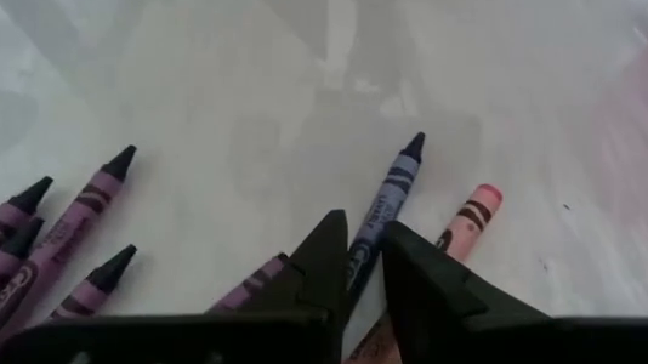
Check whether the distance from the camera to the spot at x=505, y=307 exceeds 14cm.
Nope.
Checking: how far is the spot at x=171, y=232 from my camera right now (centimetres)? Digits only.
12.6
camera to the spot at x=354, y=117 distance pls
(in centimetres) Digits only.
14.1
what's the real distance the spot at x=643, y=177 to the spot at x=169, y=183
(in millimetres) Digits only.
156
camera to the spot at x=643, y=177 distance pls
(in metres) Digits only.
0.125
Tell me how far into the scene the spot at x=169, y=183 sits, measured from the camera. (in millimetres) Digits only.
133
